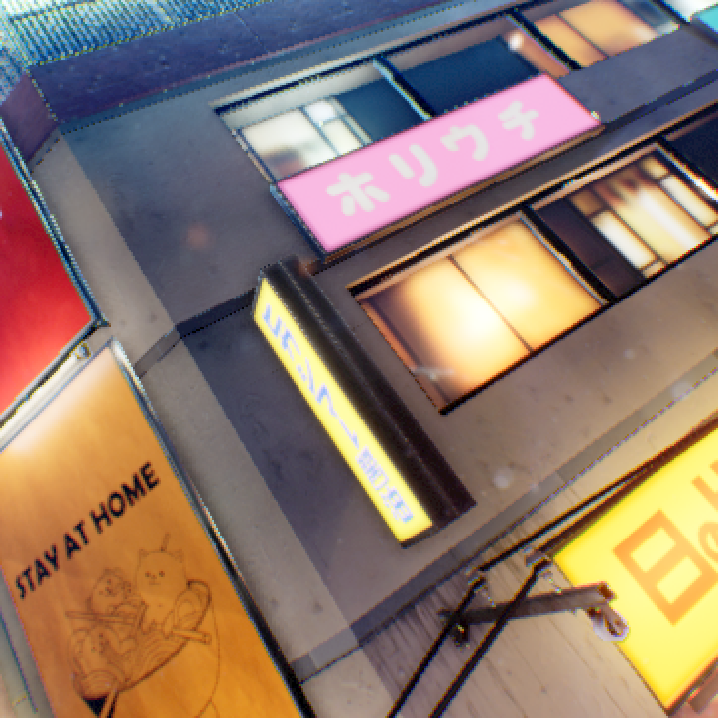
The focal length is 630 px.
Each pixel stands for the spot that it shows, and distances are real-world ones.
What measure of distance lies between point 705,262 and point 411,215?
3.64 meters

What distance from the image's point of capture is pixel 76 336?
633cm

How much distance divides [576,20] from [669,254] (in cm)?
489

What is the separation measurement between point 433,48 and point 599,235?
12.3 feet

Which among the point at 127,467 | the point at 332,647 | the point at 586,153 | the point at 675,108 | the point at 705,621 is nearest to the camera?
the point at 332,647

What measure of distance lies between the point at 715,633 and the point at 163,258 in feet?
19.7

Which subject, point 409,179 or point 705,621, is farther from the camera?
point 409,179

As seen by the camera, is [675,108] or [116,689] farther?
[675,108]

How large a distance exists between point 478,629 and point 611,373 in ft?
9.77

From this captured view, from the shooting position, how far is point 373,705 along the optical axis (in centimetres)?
547

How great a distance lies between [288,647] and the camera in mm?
5739

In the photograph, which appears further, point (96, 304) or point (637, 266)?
point (637, 266)

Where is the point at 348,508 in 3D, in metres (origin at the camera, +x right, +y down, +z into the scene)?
(-0.15, 1.25, 5.88)

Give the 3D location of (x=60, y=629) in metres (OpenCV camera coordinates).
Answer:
(-3.01, 2.66, 6.47)

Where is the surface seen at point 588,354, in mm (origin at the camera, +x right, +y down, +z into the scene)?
(2343, -128, 7231)

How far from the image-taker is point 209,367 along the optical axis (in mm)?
6040

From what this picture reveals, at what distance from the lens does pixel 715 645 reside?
6.43 m

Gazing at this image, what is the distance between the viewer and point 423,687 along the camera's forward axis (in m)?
5.51

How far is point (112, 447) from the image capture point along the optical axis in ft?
20.3

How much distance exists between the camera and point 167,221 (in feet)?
21.5

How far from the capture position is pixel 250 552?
19.2 feet

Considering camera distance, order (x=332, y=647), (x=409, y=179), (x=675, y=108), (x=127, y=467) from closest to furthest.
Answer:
(x=332, y=647)
(x=127, y=467)
(x=409, y=179)
(x=675, y=108)

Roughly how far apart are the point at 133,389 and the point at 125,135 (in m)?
3.08
